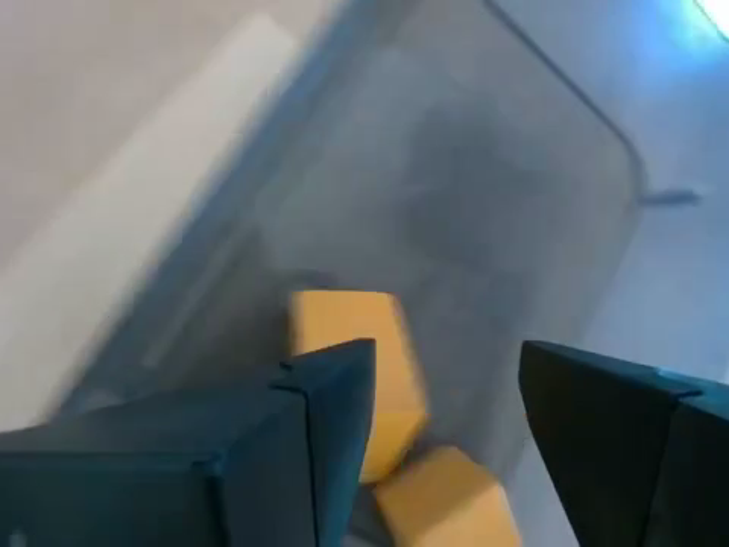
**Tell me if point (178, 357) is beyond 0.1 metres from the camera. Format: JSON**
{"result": true}

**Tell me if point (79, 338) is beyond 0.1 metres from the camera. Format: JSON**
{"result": true}

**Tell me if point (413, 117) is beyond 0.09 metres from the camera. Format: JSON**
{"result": true}

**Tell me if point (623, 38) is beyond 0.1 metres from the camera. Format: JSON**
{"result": true}

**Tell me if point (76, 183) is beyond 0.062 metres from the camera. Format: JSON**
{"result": true}

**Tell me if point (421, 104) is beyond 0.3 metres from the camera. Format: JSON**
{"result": false}

